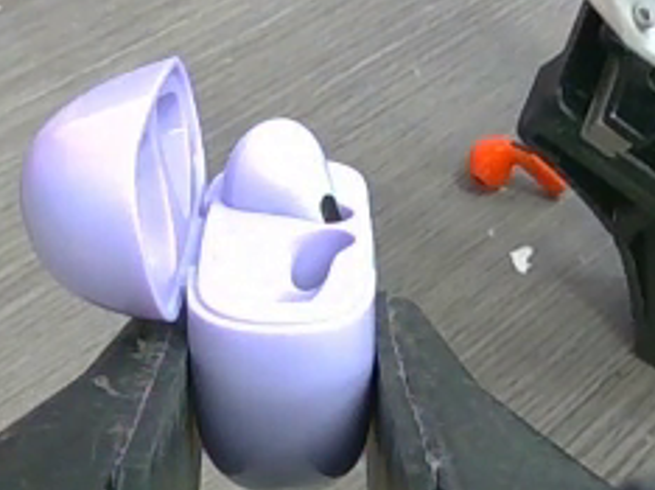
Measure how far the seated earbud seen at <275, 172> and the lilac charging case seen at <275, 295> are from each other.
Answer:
The Euclidean distance from the seated earbud seen at <275, 172> to the lilac charging case seen at <275, 295> measures 2 cm.
